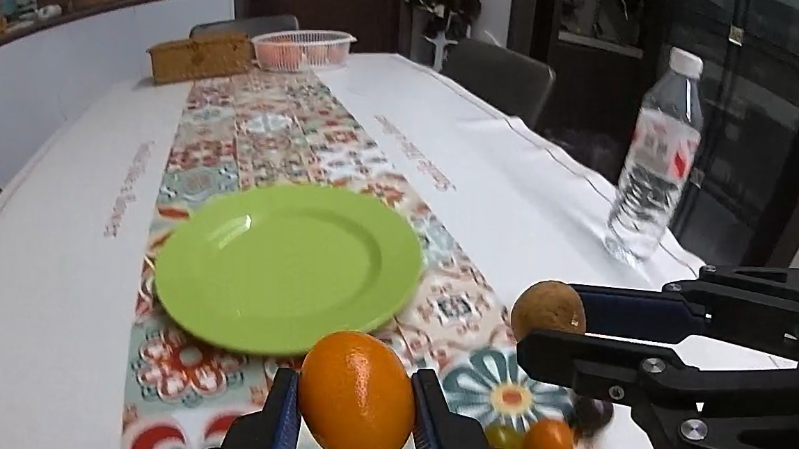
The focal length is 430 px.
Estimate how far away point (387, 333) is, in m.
0.298
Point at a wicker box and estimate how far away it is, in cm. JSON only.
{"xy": [198, 59], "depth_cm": 89.2}
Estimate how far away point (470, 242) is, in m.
0.392
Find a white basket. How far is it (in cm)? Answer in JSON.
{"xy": [303, 49], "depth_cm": 91.8}
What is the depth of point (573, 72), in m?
1.852
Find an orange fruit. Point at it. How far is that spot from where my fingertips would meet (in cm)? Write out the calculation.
Where the fingertips would meet: pixel (354, 383), depth ≈ 13.1 cm
Orange fruit: pixel (358, 398), depth ≈ 10.2 cm
Forward = object depth − fingertip depth = 10.2 − 13.1 = -2.9 cm
Right of the fingertips ≈ 0.1 cm
Down from the fingertips ≈ -0.4 cm
Total distance = √(forward² + right² + down²) = √((-2.9)² + 0.1² + (-0.4)²) = 2.9 cm
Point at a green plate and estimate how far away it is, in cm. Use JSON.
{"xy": [289, 267], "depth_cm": 34.8}
